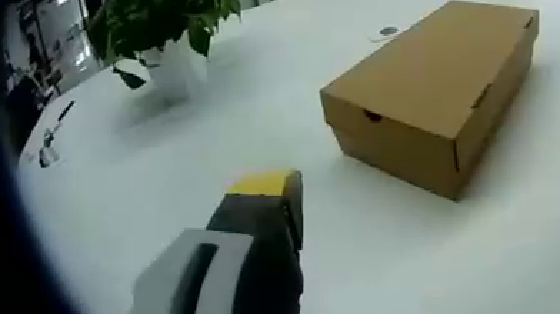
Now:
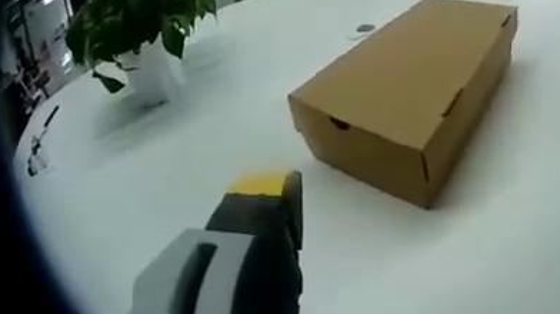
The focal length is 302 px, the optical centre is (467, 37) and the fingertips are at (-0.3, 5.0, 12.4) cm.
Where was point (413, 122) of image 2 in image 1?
[444, 114]
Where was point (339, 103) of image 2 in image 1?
[370, 97]
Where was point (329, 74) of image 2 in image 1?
[358, 72]
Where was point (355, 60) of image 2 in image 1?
[383, 59]
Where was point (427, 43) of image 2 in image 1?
[454, 43]
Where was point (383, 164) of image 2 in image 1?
[412, 156]
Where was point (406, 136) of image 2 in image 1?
[437, 126]
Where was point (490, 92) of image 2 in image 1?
[513, 91]
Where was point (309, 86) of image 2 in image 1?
[340, 82]
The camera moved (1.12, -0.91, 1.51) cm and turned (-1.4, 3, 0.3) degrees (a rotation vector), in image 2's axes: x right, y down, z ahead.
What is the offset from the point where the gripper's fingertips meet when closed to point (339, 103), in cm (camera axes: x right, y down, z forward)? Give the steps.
Match in image 1: (370, 97)
Lens distortion: too large to triangulate
Estimated depth ≈ 24.8 cm
Right of the camera ≈ -11.4 cm
Down from the camera ≈ 5.9 cm
Offset = (right, down, depth) - fingertips = (-11.4, 5.9, 24.8) - (-0.3, 5.0, 12.4) = (-11.1, 0.9, 12.4) cm
Between the fingers? no
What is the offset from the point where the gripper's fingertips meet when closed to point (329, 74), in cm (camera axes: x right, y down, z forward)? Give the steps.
Match in image 1: (358, 72)
Lens distortion: too large to triangulate
Estimated depth ≈ 28.7 cm
Right of the camera ≈ -14.2 cm
Down from the camera ≈ 3.8 cm
Offset = (right, down, depth) - fingertips = (-14.2, 3.8, 28.7) - (-0.3, 5.0, 12.4) = (-13.9, -1.2, 16.3) cm
Between the fingers? no
